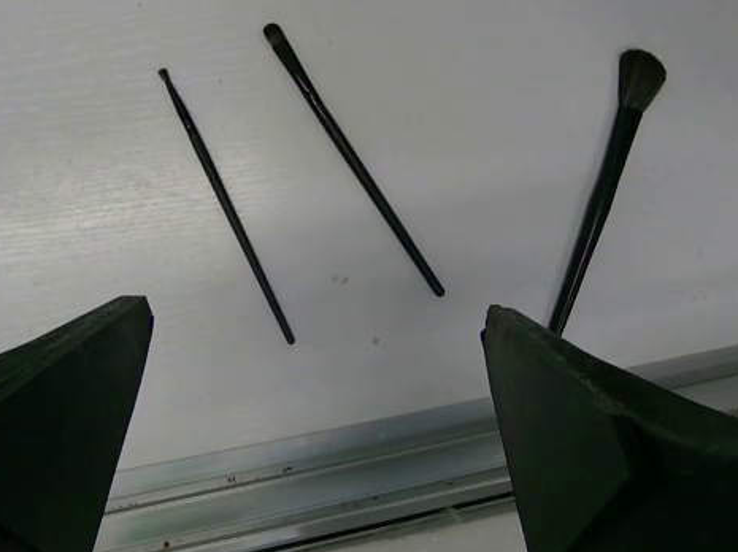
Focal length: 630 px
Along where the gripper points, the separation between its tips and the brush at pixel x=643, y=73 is 221 millimetres.
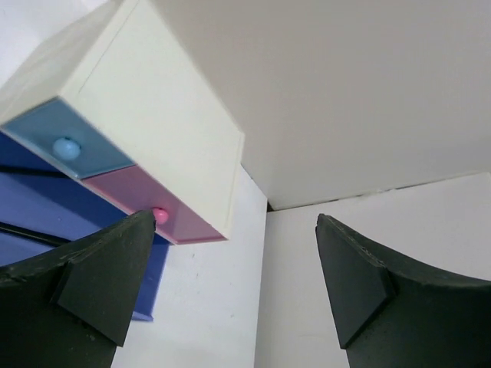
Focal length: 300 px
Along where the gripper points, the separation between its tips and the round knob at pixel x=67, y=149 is 92 millimetres.
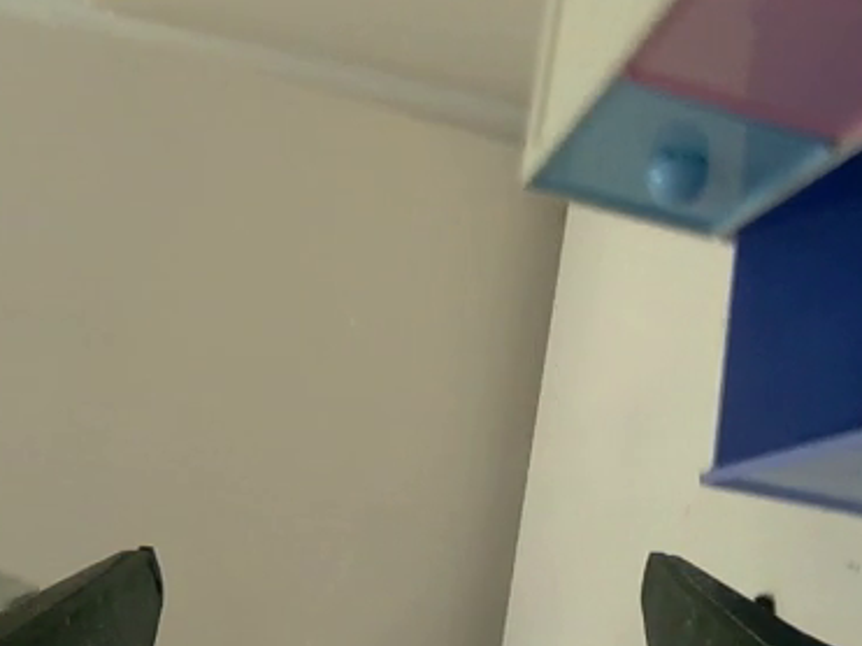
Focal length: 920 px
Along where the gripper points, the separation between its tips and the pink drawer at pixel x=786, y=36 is 153 millimetres.
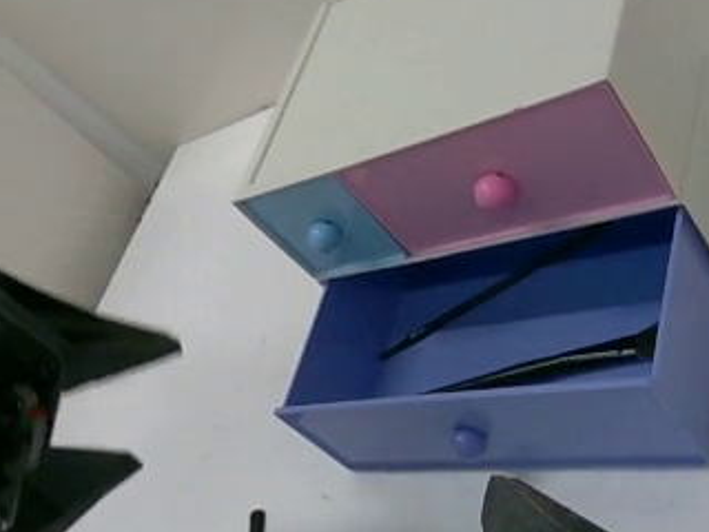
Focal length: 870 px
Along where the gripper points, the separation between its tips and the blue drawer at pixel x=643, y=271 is 279 millimetres.
